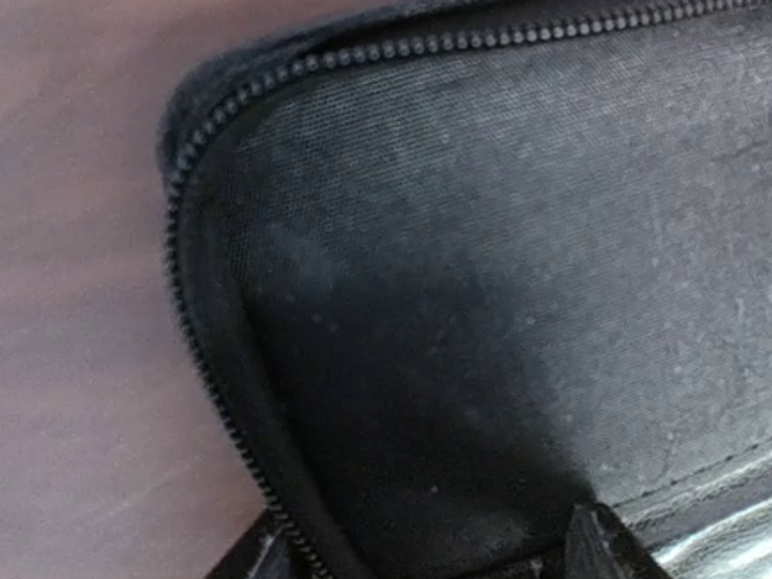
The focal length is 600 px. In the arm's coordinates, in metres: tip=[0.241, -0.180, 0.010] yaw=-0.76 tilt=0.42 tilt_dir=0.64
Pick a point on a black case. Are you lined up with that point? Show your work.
Black case: at (619, 231)
Where the gripper would land: (439, 528)
Offset right in the picture ≈ 0.028 m
Offset up in the picture ≈ 0.052 m
Picture right, in the arm's axes = (cos(yaw), sin(yaw)) = (cos(-0.76), sin(-0.76)) = (0.725, -0.689)
Picture up, in the arm's axes = (-sin(yaw), cos(yaw)) = (0.689, 0.725)
Move = offset right × picture right + offset up × picture up = 0.028 × (0.725, -0.689) + 0.052 × (0.689, 0.725) = (0.056, 0.018) m
New position = tip + move = (0.241, -0.180) + (0.056, 0.018) = (0.297, -0.162) m
Length of the move = √(0.056² + 0.018²) = 0.059 m
Lined up (within 0.02 m)? 0.059 ≥ 0.02, so no
